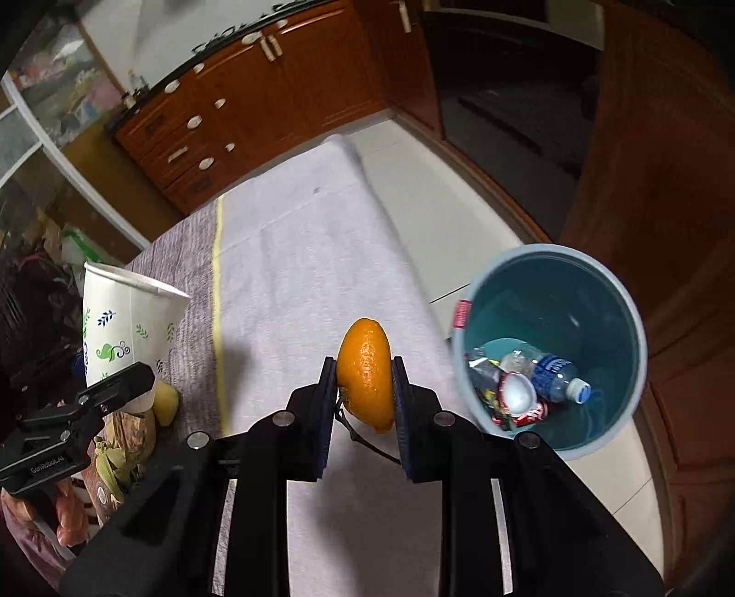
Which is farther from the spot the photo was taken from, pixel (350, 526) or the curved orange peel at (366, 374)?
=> Pixel (350, 526)
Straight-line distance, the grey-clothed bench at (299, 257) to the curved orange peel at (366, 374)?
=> 21.3 centimetres
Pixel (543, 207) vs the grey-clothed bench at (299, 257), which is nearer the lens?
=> The grey-clothed bench at (299, 257)
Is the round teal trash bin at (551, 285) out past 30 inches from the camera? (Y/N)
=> N
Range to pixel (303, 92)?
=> 104.5 centimetres
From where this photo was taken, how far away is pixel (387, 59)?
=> 89.6 centimetres
